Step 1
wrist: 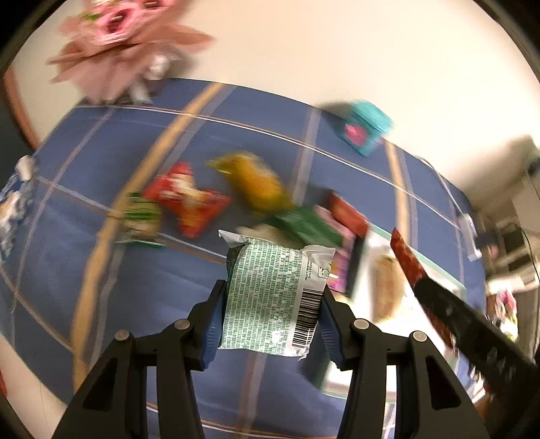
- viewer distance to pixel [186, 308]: 210 mm.
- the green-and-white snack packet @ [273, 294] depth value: 97 mm.
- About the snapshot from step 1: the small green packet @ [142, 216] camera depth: 219 mm.
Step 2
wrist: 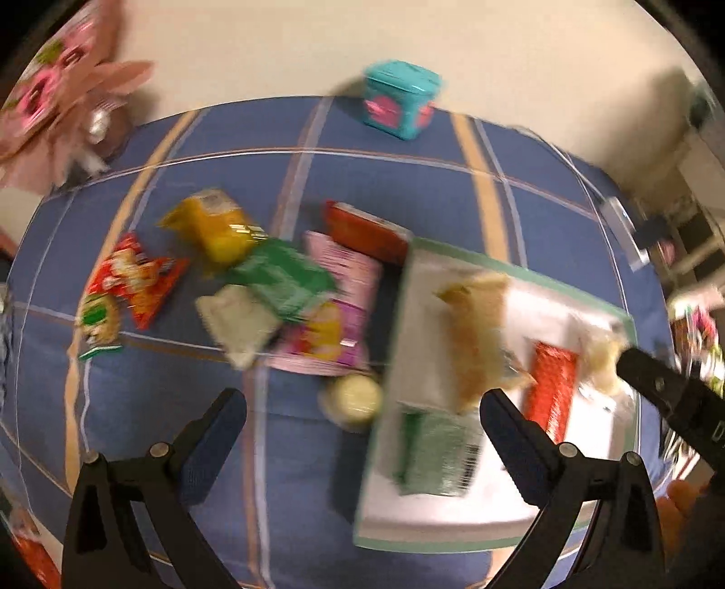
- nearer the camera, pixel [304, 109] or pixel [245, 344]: Pixel [245, 344].
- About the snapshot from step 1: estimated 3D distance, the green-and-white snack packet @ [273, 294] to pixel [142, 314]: 189 mm.
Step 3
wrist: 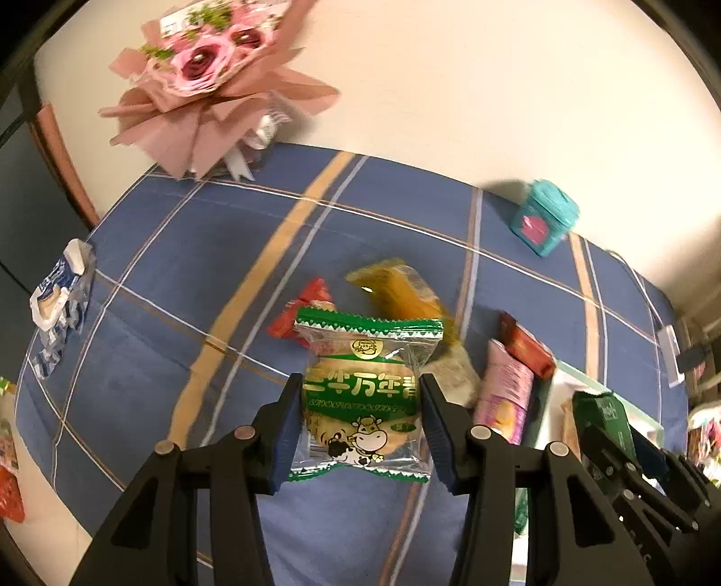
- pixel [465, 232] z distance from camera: 346 mm.
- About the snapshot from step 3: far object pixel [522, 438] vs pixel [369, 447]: Pixel [522, 438].
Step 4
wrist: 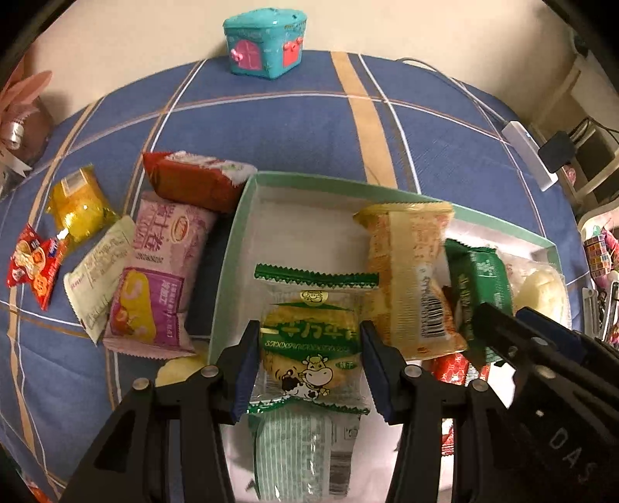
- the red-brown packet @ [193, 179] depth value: 121 mm.
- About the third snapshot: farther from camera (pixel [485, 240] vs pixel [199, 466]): Pixel [485, 240].
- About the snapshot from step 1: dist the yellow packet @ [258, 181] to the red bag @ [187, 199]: 87 mm.
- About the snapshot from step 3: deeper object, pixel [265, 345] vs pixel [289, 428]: Pixel [265, 345].
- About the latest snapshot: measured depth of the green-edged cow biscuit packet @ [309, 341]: 105 mm.
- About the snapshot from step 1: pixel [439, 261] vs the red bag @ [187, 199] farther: Pixel [439, 261].
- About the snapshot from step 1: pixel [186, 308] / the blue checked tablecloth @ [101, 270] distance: 127 mm.
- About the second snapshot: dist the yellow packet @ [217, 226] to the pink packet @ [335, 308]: 118 mm.
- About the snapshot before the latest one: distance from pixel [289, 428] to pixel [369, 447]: 34 mm.
